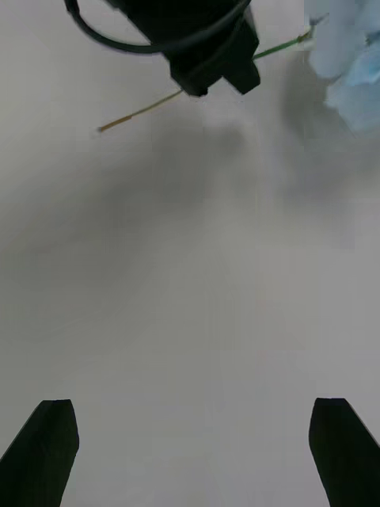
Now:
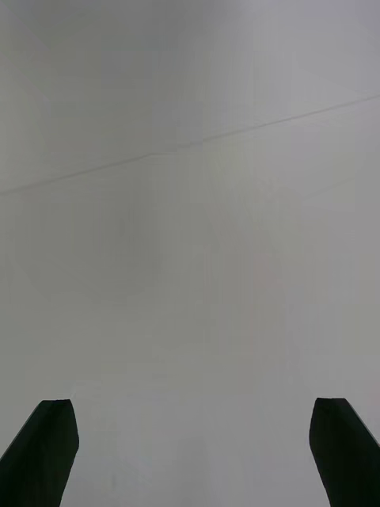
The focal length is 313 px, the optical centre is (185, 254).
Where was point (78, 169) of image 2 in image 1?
[84, 229]
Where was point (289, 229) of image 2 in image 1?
[279, 280]
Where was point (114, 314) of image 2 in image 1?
[117, 366]
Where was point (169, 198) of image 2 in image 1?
[167, 254]
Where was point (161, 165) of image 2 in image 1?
[160, 224]
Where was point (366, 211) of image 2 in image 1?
[350, 262]
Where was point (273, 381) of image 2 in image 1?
[272, 430]
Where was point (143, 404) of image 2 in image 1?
[146, 457]
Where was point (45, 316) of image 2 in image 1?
[51, 370]
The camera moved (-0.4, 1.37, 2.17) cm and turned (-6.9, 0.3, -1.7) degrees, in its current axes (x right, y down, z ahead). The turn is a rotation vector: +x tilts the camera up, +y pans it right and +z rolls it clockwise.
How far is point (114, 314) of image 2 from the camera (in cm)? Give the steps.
Same point in image 1: (117, 366)
Lens distortion: small
Without the rotation = (117, 366) rotated by (6.9, -0.3, 1.7) degrees = (115, 323)
Shift in y = 323 − 314 = 9 px, too small to triangulate
Estimated depth ≈ 26.8 cm
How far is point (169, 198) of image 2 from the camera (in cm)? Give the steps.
Same point in image 1: (167, 254)
Lens distortion: small
Without the rotation = (167, 254) rotated by (6.9, -0.3, 1.7) degrees = (166, 216)
Shift in y = 216 − 198 = 18 px
Pixels from centre = 216 − 254 = -38 px
Depth = (focal length × move down − pixels from centre × move ahead) / shift = (313 × 1.37 − (-38) × 2.17) / 18 = (428.81 − (-82.46)) / 18 = 511.27 / 18 = 28.4 cm
